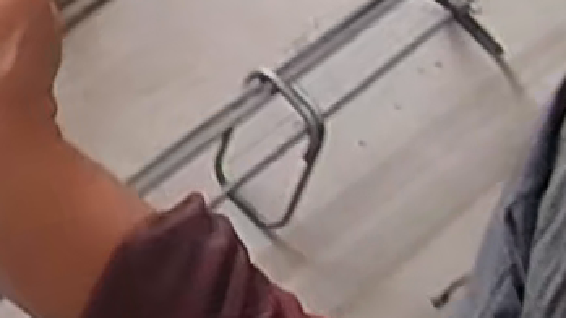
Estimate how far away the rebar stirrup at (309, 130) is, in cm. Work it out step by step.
Edges: (295, 87), (241, 213)
Physical span ~ 11.4 cm
Span in the image = sqrt((295 - 241)**2 + (213 - 87)**2) = 137 px
Focal length ~ 1020 px
Depth = focal length * physical span / span in the image = 1020 * 11.4 / 137 = 84.9 cm
